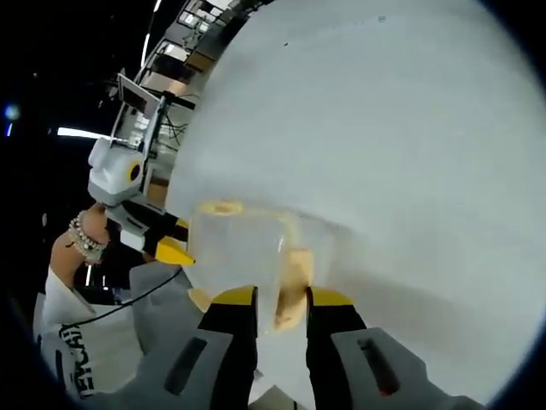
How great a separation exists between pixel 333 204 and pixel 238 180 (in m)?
0.168

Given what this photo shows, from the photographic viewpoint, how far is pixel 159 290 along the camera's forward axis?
1.225 feet

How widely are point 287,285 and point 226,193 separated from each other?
225 millimetres

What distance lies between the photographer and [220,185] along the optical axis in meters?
0.330

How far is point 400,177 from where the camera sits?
5.01 inches

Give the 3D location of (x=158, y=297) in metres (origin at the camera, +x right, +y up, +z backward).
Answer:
(-0.292, -0.232, -0.353)

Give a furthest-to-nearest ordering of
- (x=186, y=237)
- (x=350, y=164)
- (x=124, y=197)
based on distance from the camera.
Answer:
(x=186, y=237), (x=124, y=197), (x=350, y=164)

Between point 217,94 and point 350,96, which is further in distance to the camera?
point 217,94

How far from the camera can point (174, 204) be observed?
0.548m

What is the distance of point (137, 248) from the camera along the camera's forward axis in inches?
6.57

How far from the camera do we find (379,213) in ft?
0.451

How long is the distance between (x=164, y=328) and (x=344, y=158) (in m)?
0.456

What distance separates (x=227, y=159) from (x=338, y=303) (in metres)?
0.302

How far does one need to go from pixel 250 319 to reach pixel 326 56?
0.317 metres

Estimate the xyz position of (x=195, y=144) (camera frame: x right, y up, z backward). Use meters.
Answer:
(-0.234, 0.183, -0.493)

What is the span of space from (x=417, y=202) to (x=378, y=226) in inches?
1.60

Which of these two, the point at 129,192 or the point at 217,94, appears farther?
the point at 217,94

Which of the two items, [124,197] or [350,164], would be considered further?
[124,197]

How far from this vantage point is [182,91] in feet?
12.621

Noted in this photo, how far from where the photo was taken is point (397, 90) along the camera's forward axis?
128mm

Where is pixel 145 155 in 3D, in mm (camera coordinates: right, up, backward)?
(-483, 190, -554)

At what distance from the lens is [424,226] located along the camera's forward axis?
0.353ft

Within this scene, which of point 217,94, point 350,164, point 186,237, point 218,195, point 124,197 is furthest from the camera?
point 217,94
